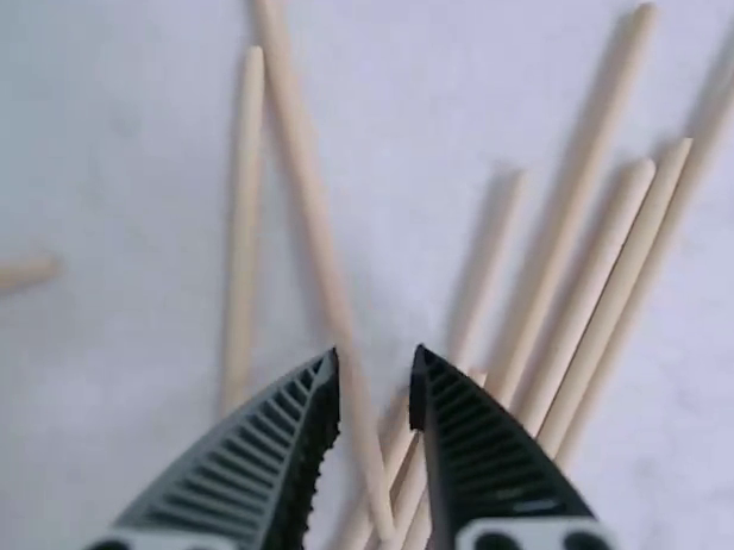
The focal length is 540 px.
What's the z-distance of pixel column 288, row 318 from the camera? 14.0 centimeters
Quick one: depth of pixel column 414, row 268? 14.0 centimeters
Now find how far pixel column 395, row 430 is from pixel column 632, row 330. 6.7 centimeters
